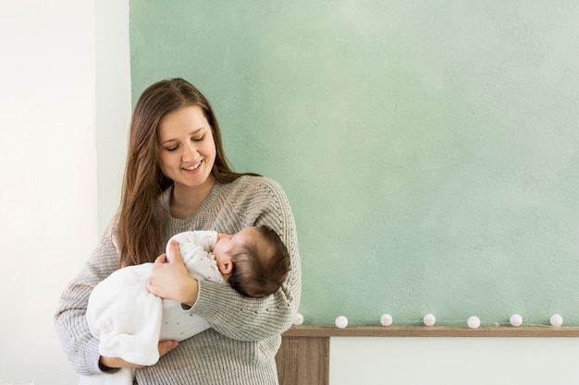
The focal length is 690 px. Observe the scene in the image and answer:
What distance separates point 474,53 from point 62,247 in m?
1.47

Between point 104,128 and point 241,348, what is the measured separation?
35.2 inches

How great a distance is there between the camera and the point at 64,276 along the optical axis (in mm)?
2213

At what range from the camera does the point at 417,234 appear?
224 centimetres

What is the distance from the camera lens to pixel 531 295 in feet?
7.40

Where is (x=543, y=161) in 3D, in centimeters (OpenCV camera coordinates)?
(82, -10, 222)

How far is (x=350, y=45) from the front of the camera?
222 centimetres

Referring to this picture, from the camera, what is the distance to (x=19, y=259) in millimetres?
2195

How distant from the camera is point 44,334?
221 centimetres

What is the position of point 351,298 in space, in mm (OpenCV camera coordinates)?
(206, 351, 2270)

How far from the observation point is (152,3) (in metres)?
2.23

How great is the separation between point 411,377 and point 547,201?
724mm

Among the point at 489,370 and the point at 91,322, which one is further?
the point at 489,370

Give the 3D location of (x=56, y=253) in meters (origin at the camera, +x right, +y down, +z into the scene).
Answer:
(-0.75, 0.20, 2.21)

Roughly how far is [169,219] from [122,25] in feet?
2.29

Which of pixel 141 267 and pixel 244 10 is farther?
pixel 244 10

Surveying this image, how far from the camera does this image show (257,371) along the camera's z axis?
181 cm

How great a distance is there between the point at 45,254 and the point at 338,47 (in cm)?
115

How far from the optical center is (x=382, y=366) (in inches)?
89.0

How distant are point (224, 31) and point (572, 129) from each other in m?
1.17

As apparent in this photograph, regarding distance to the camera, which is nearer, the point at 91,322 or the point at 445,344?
the point at 91,322
